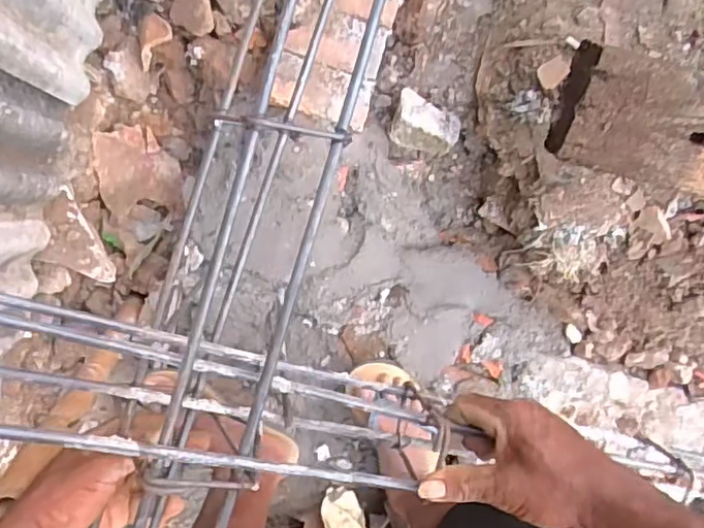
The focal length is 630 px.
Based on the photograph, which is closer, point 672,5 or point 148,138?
point 672,5

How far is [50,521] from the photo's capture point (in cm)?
44.2

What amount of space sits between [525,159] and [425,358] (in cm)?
36.0

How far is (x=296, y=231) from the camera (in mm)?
1004

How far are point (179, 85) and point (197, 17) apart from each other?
0.12 m

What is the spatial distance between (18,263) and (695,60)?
1005 mm

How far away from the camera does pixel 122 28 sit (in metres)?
1.07

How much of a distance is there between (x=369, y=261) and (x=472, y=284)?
0.19m

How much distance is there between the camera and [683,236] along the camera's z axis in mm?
1013

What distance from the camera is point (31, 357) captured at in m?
1.05

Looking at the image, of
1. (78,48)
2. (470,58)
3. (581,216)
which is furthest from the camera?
(470,58)

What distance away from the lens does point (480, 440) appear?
0.49 meters

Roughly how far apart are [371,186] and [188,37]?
393mm

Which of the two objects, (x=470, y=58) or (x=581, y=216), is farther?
(x=470, y=58)

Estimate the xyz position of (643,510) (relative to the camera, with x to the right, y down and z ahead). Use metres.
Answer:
(0.182, 0.154, 0.393)

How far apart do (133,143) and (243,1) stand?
0.31 meters

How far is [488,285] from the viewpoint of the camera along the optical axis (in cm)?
110.2

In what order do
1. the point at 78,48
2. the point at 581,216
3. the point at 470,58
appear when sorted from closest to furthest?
1. the point at 78,48
2. the point at 581,216
3. the point at 470,58

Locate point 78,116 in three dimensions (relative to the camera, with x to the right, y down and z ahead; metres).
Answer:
(-0.448, -0.243, 1.034)

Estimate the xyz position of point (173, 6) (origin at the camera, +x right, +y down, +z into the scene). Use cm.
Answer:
(-29.5, -42.7, 104.4)

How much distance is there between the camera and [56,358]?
3.661 feet

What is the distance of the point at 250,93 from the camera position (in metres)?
1.08

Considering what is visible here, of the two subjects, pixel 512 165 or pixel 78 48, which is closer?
pixel 78 48
